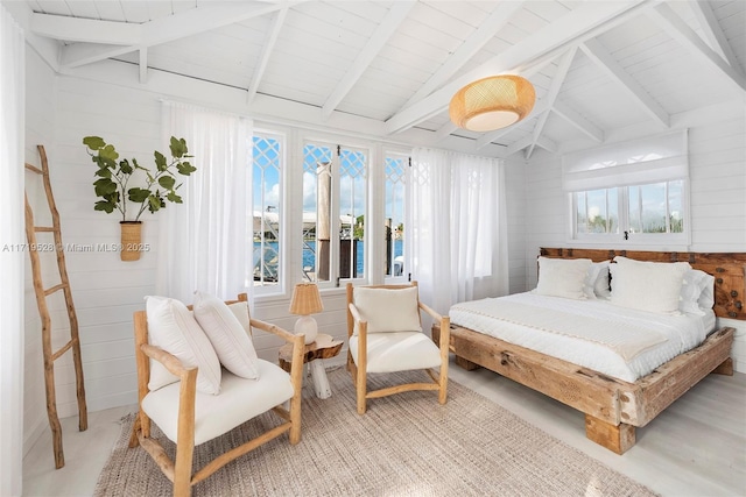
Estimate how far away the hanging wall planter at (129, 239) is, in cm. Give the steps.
Edges: (131, 221), (131, 261)
True size ≈ 28.9 cm
Size in pixels = 261 - 221 = 40 px
Focal length ≈ 330 px
Distance from the camera = focal length × true size / size in pixels = 330 × 28.9 / 40 = 238.4 cm
